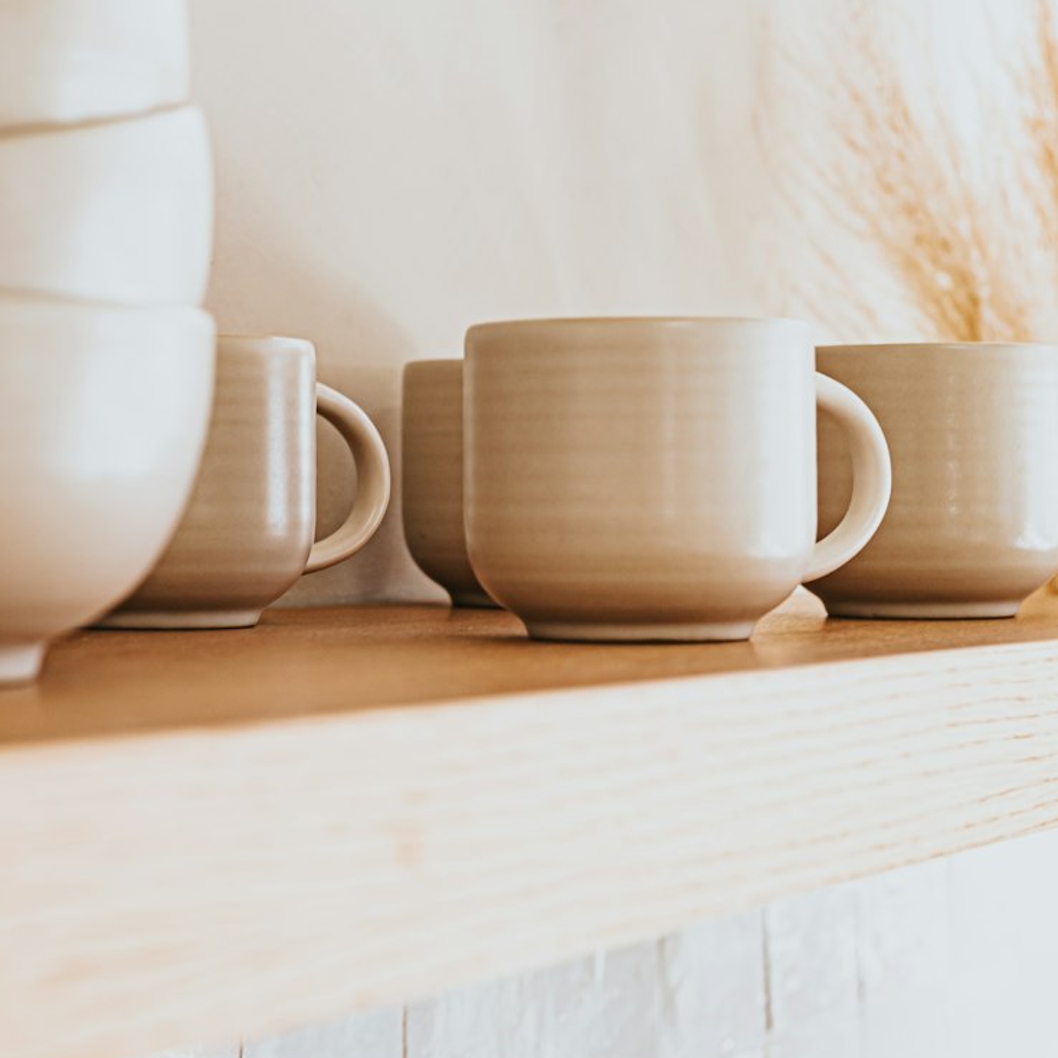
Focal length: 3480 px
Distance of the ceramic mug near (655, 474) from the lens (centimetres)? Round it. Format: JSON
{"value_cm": 90}
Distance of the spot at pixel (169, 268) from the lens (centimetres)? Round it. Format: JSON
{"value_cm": 74}
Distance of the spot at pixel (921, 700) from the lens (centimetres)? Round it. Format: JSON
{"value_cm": 86}
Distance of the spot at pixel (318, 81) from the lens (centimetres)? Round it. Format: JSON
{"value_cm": 114}
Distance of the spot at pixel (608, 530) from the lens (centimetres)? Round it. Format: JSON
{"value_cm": 90}
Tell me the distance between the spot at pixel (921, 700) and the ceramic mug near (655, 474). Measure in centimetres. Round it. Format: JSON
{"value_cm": 9}
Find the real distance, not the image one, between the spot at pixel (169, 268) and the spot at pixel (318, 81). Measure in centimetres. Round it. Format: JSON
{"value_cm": 41}
